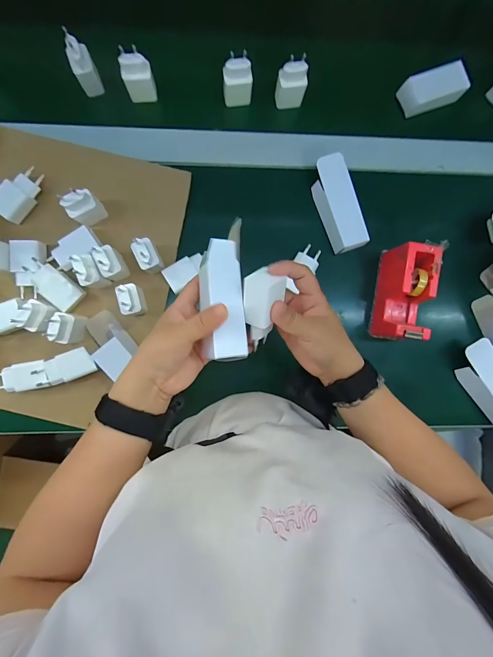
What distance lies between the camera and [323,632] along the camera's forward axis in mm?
138

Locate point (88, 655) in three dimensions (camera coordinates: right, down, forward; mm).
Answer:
(-66, 136, 131)

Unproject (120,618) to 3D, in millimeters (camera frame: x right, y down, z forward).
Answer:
(-57, 130, 141)

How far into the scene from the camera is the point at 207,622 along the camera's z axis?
13.8 centimetres

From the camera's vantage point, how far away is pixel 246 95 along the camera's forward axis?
18.71 inches

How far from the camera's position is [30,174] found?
447 mm

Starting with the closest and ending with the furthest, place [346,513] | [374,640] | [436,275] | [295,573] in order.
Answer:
[374,640] → [295,573] → [346,513] → [436,275]

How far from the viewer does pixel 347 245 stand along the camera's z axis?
1.492ft

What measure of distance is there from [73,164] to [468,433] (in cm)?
106.9

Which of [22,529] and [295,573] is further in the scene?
[22,529]

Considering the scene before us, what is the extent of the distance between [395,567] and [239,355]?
182 millimetres

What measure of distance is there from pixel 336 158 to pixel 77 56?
1.221 feet

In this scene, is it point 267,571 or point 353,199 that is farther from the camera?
point 353,199

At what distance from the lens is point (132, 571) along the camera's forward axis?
15.9 centimetres

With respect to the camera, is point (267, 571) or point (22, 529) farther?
point (22, 529)

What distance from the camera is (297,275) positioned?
0.961 ft

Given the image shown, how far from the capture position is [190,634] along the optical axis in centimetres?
13.3

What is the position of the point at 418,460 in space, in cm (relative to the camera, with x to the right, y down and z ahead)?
(16.7, 12.8, 30.5)

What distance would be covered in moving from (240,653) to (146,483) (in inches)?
4.57

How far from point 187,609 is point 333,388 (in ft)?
0.757

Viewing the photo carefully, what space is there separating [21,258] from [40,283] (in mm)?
43

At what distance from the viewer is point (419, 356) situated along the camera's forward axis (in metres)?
0.506

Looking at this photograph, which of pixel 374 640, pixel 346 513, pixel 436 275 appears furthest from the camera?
pixel 436 275
